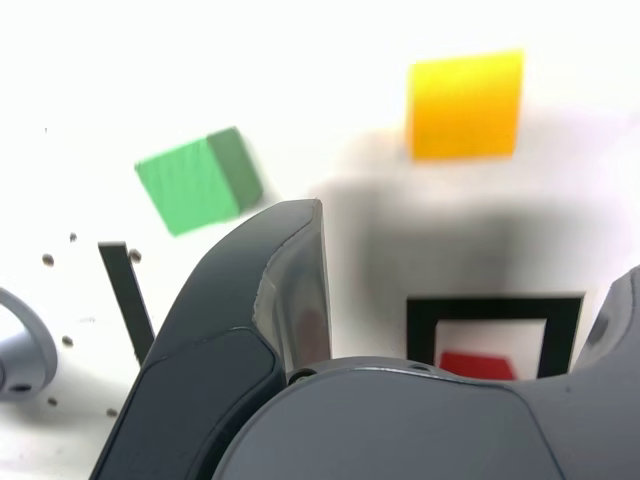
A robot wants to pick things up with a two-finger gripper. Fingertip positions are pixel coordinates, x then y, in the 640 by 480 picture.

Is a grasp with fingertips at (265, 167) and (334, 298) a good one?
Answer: No

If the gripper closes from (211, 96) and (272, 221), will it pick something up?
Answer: Yes

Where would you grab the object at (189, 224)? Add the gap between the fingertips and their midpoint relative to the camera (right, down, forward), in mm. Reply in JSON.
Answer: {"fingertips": [[165, 115], [231, 235]], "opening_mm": 70, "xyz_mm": [-62, -33, 208]}

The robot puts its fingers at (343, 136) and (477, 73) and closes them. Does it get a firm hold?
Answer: No

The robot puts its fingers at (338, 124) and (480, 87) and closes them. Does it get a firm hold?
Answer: No

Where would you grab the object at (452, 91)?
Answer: [[379, 111], [523, 98]]

